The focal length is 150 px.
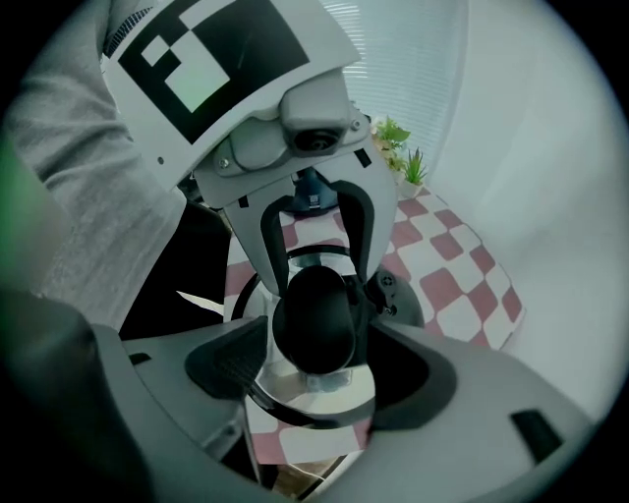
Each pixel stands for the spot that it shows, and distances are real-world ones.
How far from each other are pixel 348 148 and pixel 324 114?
0.041 meters

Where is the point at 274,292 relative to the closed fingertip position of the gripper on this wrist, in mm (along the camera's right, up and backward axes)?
(-31, 13, -27)

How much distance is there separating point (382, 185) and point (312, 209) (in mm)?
203

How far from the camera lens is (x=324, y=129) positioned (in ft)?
0.190

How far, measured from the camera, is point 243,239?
11.1 centimetres

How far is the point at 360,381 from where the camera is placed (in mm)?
145

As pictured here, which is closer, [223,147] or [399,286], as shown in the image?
[223,147]

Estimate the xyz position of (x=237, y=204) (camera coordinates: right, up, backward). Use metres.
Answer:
(-0.058, 0.033, -0.101)

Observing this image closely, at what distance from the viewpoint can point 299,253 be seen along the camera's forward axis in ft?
0.763

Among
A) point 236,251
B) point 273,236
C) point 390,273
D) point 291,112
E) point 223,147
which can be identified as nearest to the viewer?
point 291,112

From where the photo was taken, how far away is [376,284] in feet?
0.491

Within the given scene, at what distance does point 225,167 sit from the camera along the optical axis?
3.20 inches

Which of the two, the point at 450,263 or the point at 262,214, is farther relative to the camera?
the point at 450,263

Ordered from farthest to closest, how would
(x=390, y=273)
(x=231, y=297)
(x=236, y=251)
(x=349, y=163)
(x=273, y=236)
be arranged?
(x=236, y=251) → (x=231, y=297) → (x=390, y=273) → (x=273, y=236) → (x=349, y=163)

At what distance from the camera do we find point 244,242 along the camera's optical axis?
0.112 meters

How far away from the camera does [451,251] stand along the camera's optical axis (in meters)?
0.255

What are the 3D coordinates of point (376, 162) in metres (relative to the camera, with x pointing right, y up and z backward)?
(0.044, 0.063, -0.095)

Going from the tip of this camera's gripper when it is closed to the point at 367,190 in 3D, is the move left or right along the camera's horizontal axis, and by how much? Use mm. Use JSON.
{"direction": "right", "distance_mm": 44}

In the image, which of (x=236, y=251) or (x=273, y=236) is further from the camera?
(x=236, y=251)

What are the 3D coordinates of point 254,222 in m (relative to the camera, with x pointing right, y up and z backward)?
(-0.047, 0.020, -0.107)

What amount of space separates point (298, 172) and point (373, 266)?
9.9cm

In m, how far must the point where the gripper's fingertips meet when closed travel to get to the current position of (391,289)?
0.095

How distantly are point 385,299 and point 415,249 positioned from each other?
0.606ft

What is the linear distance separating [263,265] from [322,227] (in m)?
0.202

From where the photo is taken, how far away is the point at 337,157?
0.093 meters

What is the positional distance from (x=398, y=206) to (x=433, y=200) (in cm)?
14.4

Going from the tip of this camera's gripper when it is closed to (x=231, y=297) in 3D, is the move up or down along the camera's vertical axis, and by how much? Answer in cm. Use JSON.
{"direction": "down", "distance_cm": 2.5}
